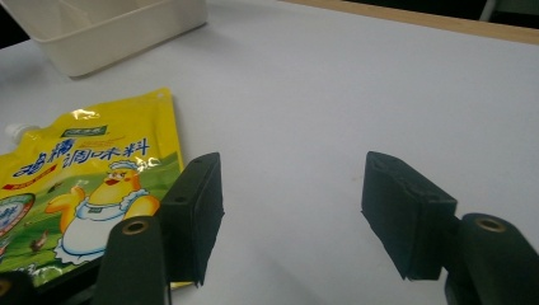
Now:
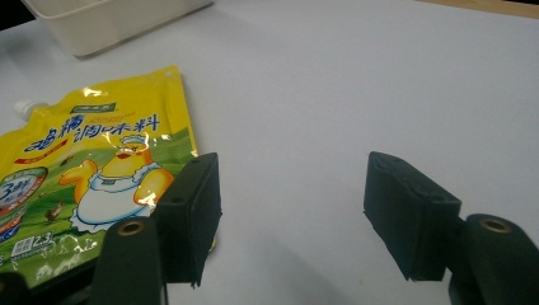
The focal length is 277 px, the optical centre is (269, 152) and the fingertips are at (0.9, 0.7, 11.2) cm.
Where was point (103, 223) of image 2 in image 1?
[88, 254]
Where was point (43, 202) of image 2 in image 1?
[28, 232]
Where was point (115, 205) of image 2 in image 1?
[100, 234]
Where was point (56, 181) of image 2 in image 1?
[42, 209]
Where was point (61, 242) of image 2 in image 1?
[44, 274]
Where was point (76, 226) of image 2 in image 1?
[60, 258]
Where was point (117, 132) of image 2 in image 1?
[106, 158]
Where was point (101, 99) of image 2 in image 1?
[92, 122]
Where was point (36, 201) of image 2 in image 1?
[21, 230]
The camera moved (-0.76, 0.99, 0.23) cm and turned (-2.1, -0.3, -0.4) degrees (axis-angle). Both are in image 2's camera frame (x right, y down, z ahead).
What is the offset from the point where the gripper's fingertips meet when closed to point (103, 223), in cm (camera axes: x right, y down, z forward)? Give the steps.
Match in image 1: (88, 254)
Lens distortion: small
Corrected for the turn = (88, 254) rotated by (2.1, 0.3, 0.4) degrees = (92, 241)
Shift in y = 241 - 223 = 18 px
Pixels from centre = 241 - 152 = 89 px
Depth = (focal length · move down - pixels from centre · move ahead) / shift = (277 · 0.99 - 89 · 0.23) / 18 = (274.23 - 20.47) / 18 = 253.76 / 18 = 14.1 cm
Right of the camera = (x - centre x) · depth / focal length = (103 - 269) · 14.1 / 277 = -8.4 cm
Down from the camera = (y - centre y) · depth / focal length = (223 - 152) · 14.1 / 277 = 3.6 cm
From the fingertips = (right, down, depth) - fingertips = (-8.4, 3.6, 14.1) - (0.9, 0.7, 11.2) = (-9.3, 2.9, 2.9) cm
Would closing now pinch that exact spot? no
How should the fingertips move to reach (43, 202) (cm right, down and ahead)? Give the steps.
Match in image 1: (28, 232)
Lens distortion: small
Corrected for the turn = (28, 232) rotated by (2.1, 0.3, 0.4) degrees = (32, 219)
Shift in y = 219 - 202 = 17 px
Pixels from centre = 219 - 152 = 67 px
Depth = (focal length · move down - pixels from centre · move ahead) / shift = (277 · 0.99 - 67 · 0.23) / 17 = (274.23 - 15.41) / 17 = 258.82 / 17 = 15.2 cm
Right of the camera = (x - centre x) · depth / focal length = (43 - 269) · 15.2 / 277 = -12.4 cm
Down from the camera = (y - centre y) · depth / focal length = (202 - 152) · 15.2 / 277 = 2.7 cm
From the fingertips = (right, down, depth) - fingertips = (-12.4, 2.7, 15.2) - (0.9, 0.7, 11.2) = (-13.3, 2.0, 4.0) cm
Would closing now pinch that exact spot? no
